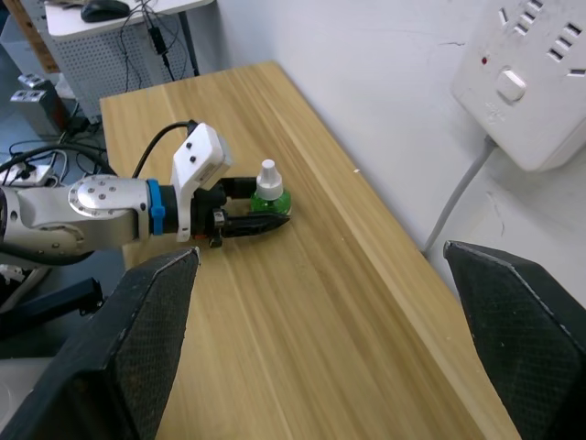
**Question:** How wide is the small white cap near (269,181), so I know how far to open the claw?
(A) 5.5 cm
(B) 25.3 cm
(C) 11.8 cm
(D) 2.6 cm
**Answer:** D

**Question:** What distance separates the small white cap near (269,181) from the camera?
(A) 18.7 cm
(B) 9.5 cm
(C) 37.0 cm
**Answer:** C

